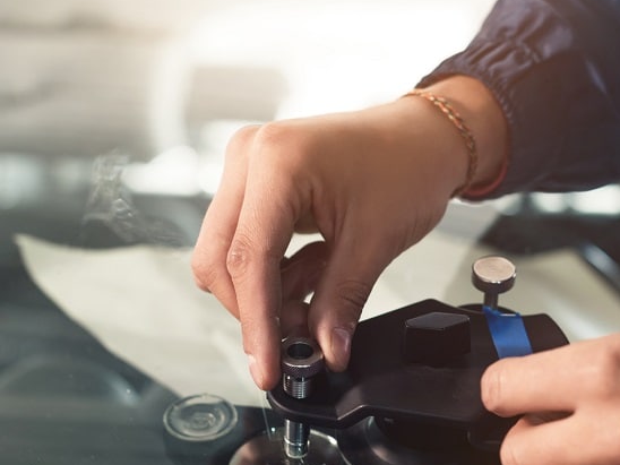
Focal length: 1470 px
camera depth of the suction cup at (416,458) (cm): 57
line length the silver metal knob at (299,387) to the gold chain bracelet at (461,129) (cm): 16
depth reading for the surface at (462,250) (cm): 70
